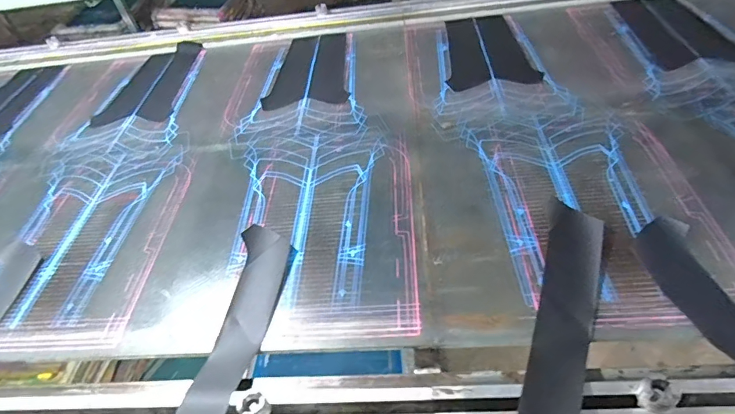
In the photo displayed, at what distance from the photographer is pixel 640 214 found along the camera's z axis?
0.730m

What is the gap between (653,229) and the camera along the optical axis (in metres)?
0.697

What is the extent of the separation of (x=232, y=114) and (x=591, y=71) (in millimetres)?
844

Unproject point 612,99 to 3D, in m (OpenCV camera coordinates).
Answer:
(0.528, -0.233, 0.944)

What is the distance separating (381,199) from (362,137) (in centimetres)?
19.3

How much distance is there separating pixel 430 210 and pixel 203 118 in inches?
25.12

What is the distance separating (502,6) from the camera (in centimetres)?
130.8

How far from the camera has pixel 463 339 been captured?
63.5 cm

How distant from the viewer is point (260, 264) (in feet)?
2.485

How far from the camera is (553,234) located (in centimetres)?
72.5

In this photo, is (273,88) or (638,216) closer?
(638,216)

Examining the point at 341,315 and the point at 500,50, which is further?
the point at 500,50

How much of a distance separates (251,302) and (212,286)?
8.2cm

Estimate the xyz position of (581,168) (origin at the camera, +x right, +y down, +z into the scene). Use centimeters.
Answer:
(39.9, -7.2, 81.5)

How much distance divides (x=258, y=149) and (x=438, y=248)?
19.02 inches

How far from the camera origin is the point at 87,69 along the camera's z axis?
1375 millimetres

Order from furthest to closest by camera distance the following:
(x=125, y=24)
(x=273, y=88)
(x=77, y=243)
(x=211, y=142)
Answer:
1. (x=125, y=24)
2. (x=273, y=88)
3. (x=211, y=142)
4. (x=77, y=243)

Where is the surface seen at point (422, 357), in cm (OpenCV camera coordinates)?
(8.3, 22.7, 65.9)

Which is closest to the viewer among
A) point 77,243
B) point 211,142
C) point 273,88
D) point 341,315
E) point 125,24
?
point 341,315

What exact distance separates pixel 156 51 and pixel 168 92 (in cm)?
28.1

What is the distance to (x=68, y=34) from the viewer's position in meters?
2.051

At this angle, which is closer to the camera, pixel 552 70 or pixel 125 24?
pixel 552 70

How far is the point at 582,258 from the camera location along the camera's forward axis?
69.1 centimetres
